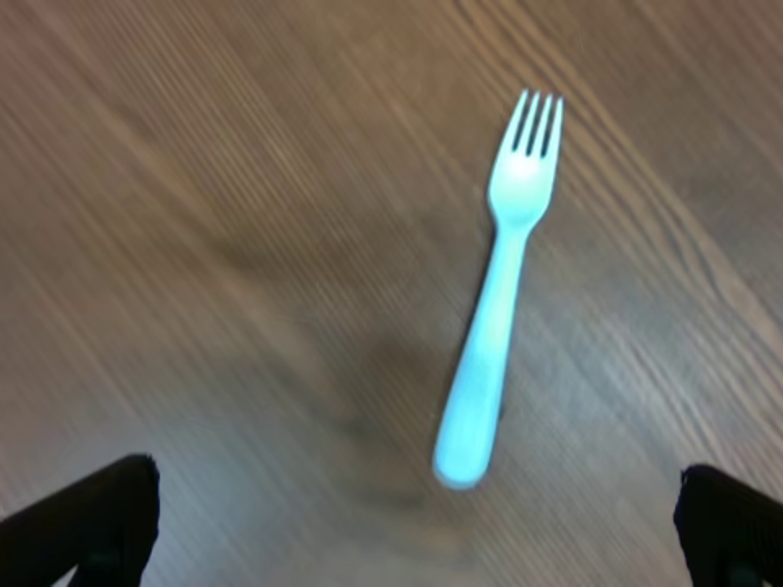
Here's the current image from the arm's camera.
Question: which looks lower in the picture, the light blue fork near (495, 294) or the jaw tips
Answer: In the picture, the jaw tips appear lower than the light blue fork near (495, 294).

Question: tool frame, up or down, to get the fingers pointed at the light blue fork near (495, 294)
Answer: Shift down.

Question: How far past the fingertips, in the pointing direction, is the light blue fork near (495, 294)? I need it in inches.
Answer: Looks like 4.7in.

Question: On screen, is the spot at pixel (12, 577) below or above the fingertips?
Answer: In the picture, the spot at pixel (12, 577) is below the fingertips.

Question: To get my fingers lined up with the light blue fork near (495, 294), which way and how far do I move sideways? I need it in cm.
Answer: 2.9cm to the right, approximately.

